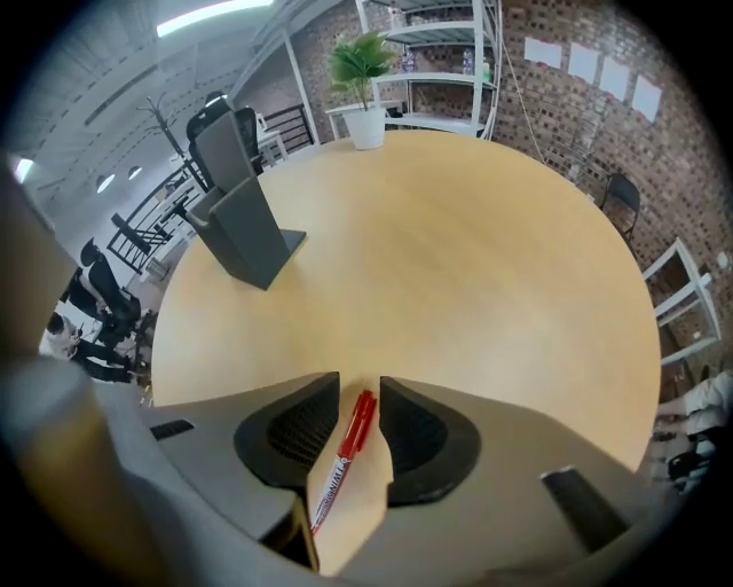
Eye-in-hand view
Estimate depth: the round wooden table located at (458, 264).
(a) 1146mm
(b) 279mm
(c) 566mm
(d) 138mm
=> d
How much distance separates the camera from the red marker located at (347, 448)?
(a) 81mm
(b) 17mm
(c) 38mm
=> a
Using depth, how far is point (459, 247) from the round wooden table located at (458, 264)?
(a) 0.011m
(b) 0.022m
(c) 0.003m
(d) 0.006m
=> b
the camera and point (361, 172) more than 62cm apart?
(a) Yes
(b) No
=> b
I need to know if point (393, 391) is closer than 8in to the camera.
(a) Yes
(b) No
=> a
